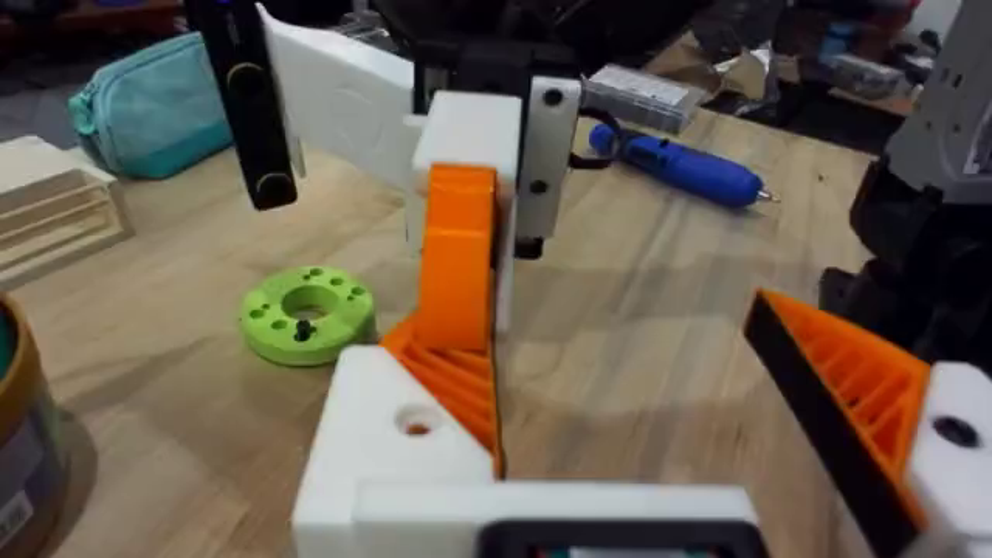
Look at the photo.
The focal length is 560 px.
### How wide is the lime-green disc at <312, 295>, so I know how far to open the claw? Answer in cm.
8.5 cm

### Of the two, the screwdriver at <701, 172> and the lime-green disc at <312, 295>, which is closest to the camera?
the lime-green disc

